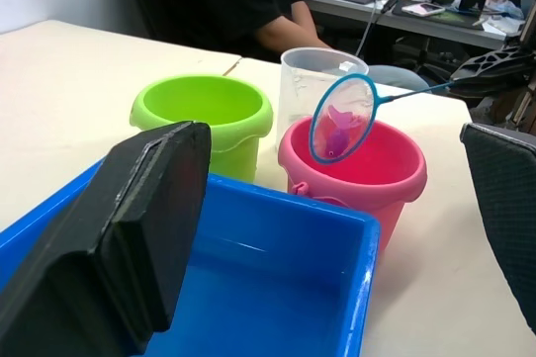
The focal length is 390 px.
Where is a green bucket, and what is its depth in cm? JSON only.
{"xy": [235, 110], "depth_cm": 38.1}
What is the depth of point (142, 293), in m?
0.065
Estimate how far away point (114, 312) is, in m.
0.061
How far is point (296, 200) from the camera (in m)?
0.262
